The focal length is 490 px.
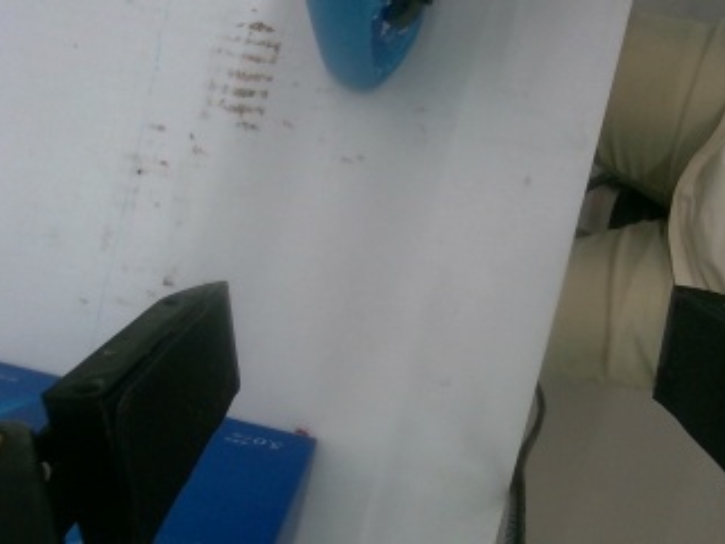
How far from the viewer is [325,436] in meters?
0.331

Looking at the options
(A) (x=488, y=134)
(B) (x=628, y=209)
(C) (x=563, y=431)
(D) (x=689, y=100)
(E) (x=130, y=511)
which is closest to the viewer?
(E) (x=130, y=511)

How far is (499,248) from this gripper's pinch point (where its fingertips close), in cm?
22.5

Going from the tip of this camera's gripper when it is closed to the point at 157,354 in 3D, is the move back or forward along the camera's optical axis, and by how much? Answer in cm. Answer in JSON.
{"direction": "back", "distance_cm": 4.0}

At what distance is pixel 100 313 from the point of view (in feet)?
1.111

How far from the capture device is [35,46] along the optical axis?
1.114 ft

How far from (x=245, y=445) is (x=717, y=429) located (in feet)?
0.894

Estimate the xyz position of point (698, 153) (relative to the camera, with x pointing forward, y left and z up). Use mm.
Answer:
(430, -310, 110)

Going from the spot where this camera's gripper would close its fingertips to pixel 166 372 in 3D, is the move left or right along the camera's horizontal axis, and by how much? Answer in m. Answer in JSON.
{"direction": "left", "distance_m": 0.046}

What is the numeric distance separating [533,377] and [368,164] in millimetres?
181

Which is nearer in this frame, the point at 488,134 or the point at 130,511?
the point at 130,511

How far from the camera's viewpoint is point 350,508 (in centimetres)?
33.1

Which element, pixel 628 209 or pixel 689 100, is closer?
pixel 689 100

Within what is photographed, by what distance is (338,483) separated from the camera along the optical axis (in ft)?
1.086

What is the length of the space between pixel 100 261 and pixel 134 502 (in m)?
0.309

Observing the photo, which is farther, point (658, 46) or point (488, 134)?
point (658, 46)

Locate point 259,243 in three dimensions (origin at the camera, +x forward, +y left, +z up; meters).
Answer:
(0.332, 0.068, 0.019)

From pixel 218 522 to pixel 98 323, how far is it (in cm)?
17.6

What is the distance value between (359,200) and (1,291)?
0.246 metres

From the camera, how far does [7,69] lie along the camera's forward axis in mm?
341

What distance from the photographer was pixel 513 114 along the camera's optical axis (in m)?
0.323

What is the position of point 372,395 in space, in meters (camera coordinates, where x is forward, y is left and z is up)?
(0.329, -0.007, -0.082)

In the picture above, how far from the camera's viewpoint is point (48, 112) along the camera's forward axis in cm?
34.0

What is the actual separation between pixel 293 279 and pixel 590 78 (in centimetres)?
24.1

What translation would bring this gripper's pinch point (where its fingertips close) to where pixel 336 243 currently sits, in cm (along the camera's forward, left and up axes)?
(21.7, 3.4, 2.6)

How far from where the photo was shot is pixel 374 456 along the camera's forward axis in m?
0.329

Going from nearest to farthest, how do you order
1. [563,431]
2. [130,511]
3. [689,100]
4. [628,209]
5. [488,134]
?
[130,511] < [488,134] < [689,100] < [628,209] < [563,431]
